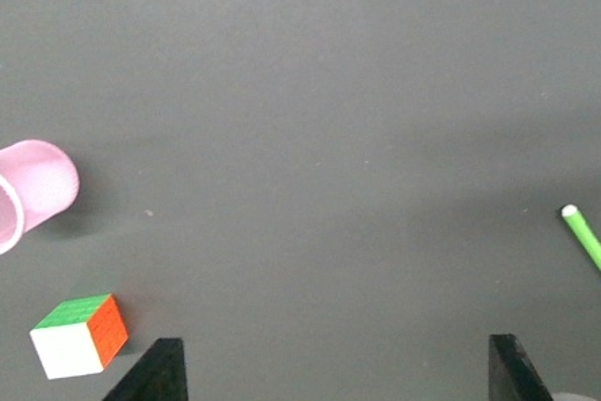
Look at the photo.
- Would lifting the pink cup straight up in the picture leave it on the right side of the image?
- no
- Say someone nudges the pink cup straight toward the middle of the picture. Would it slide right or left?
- right
